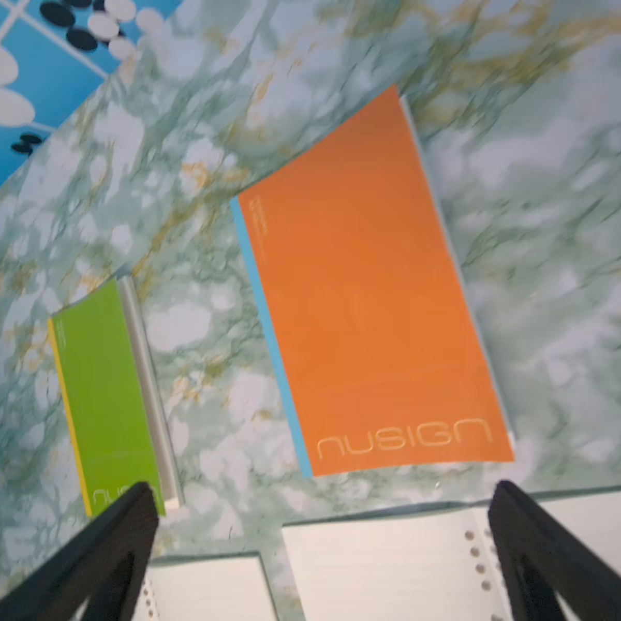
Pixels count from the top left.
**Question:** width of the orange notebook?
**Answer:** 5.5 inches.

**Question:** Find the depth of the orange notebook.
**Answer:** 9.1 inches.

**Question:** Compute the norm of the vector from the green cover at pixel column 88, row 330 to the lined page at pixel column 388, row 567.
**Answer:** 13.0 inches.

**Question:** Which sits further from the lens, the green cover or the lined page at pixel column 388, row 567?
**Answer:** The green cover.

